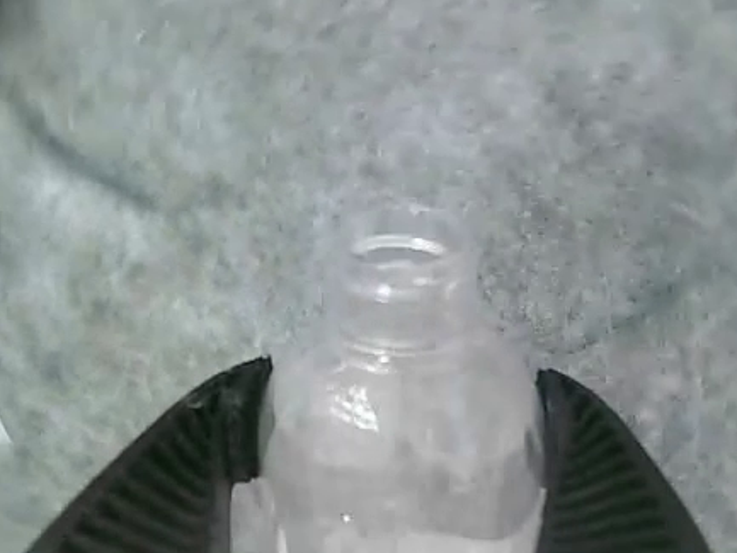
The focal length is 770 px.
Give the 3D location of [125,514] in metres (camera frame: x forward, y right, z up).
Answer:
(0.096, -0.030, -0.029)

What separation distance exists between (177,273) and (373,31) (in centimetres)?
7.9

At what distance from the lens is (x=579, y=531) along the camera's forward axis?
0.095 meters

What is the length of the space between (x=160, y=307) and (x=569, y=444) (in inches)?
4.88

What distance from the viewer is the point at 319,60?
0.188 meters

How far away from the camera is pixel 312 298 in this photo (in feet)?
0.669

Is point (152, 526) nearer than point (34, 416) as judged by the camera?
Yes

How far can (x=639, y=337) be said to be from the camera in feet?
0.680

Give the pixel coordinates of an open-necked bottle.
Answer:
(402, 285)

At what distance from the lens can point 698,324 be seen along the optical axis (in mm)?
206

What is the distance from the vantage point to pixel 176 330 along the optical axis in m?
0.204

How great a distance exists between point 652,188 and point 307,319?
0.096m

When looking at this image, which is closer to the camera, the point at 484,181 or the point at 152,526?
the point at 152,526

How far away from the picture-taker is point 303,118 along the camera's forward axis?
191 millimetres

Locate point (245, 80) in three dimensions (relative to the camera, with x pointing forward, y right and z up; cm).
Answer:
(18.8, -3.0, 4.8)

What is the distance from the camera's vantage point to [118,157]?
191 millimetres

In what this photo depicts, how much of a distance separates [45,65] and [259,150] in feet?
0.176
